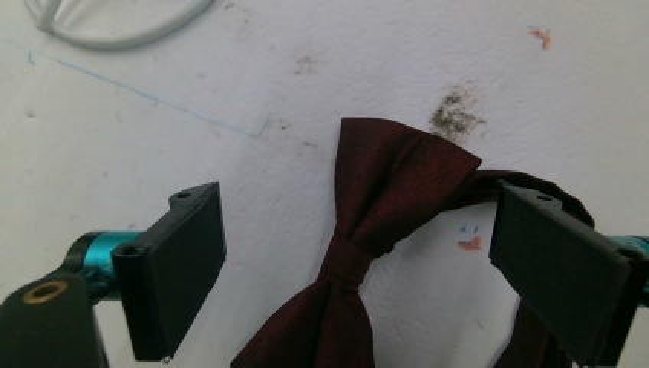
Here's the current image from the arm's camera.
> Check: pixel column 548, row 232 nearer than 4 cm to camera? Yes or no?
No.
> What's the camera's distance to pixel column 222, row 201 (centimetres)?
15.1 cm.
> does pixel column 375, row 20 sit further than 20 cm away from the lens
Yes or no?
No.
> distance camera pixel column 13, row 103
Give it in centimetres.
17.7 cm.
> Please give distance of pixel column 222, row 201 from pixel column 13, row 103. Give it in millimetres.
134 mm.
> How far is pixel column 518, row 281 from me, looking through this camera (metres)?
0.085 m.
